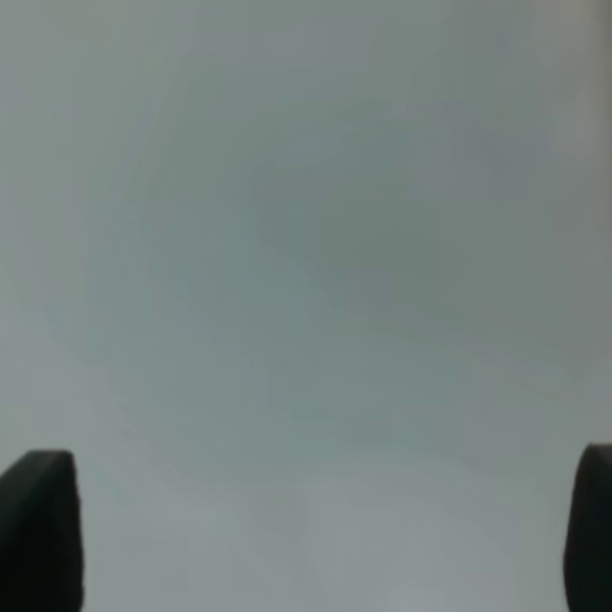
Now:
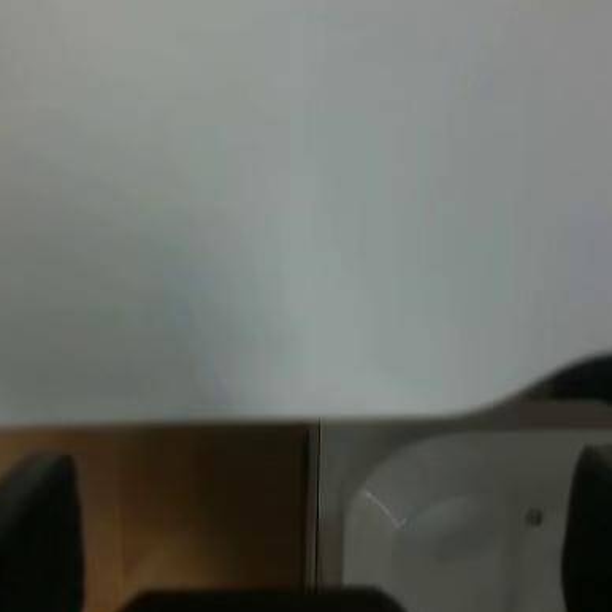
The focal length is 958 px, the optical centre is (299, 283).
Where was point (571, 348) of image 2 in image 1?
out of view
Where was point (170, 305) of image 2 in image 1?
out of view
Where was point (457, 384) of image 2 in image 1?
out of view
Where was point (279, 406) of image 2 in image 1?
out of view
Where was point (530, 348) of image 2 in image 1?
out of view
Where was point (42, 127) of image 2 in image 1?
out of view
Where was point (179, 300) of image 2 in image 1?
out of view
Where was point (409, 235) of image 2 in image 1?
out of view
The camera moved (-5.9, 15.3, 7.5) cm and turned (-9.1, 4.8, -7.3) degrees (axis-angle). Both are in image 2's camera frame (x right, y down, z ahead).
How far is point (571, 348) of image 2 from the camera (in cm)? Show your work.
Match in image 1: out of view, so can't triangulate
Depth ≈ 34.4 cm
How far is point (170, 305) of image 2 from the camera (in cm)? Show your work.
Match in image 1: out of view, so can't triangulate
Depth ≈ 32.4 cm
